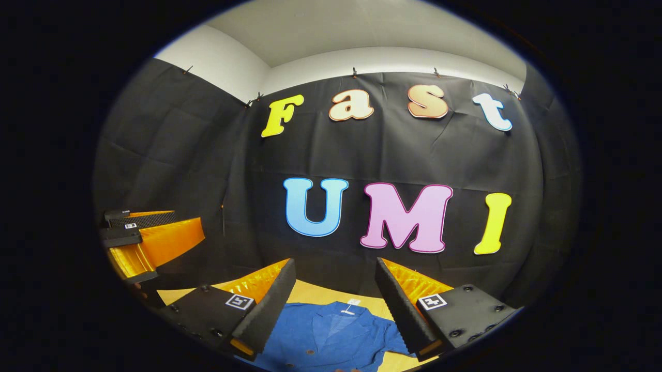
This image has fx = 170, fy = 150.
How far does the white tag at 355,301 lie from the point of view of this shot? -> 58.7 centimetres
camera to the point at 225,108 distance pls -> 79.1 centimetres
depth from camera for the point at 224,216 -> 78.4 centimetres
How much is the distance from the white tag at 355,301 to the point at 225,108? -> 145.7 centimetres
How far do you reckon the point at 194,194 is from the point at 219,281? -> 61.1 centimetres
